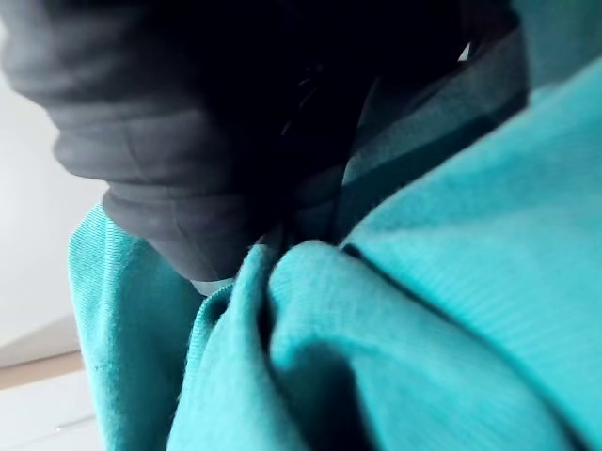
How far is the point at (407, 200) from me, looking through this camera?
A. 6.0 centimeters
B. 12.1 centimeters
A. 6.0 centimeters

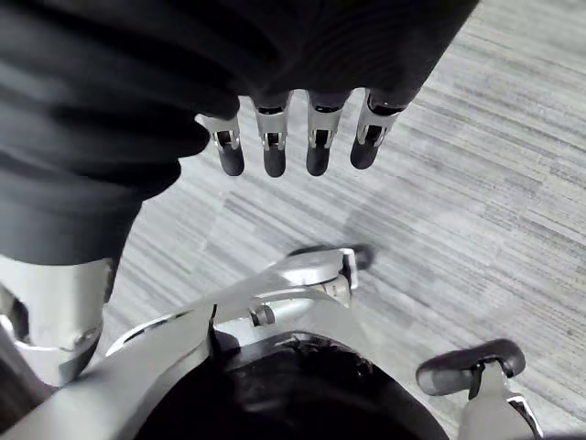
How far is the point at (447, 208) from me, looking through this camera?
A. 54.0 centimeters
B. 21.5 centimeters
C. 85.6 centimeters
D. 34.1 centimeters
A. 54.0 centimeters

